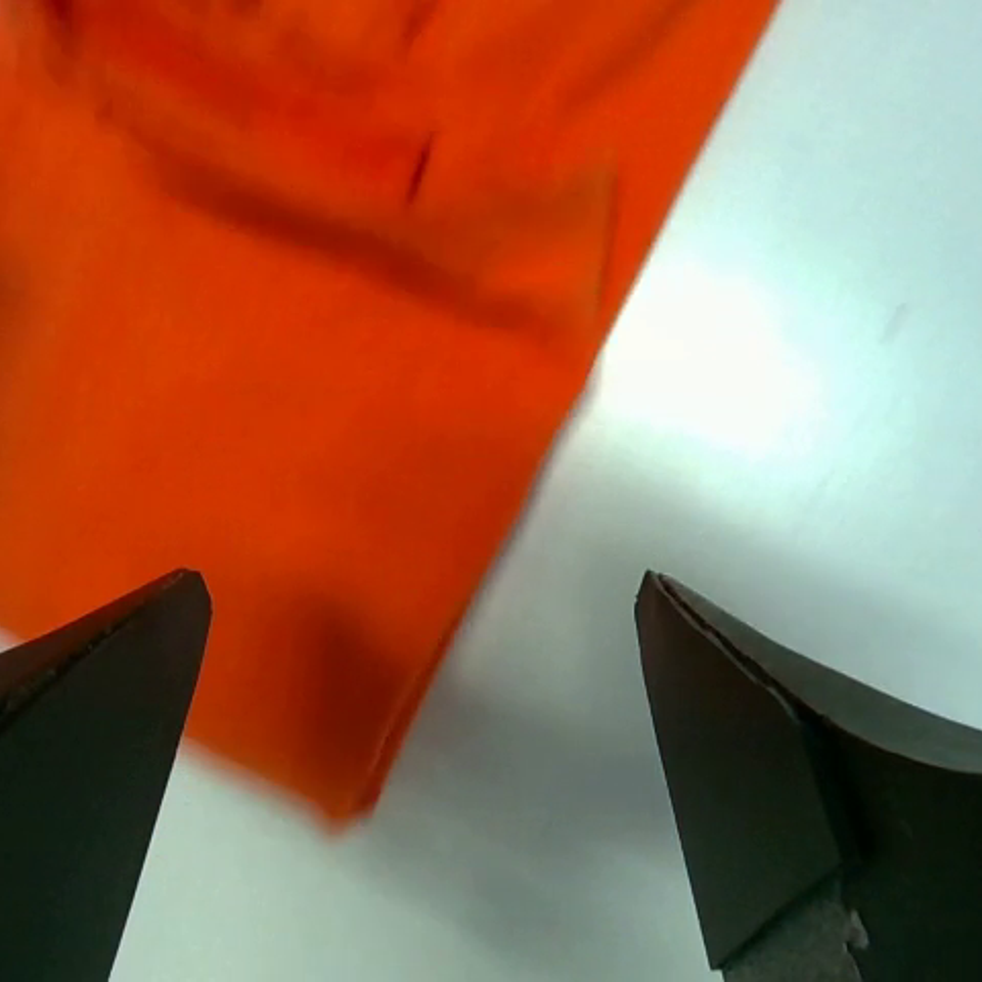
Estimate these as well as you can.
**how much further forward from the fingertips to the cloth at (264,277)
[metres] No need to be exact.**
0.10 m

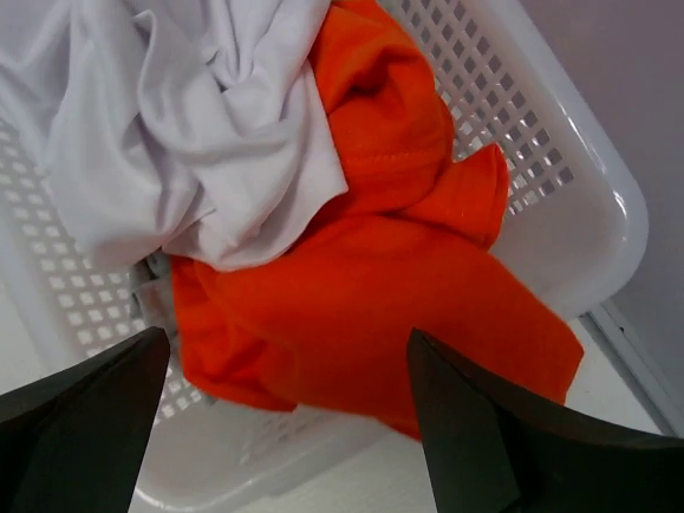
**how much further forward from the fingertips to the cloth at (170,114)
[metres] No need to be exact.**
0.09 m

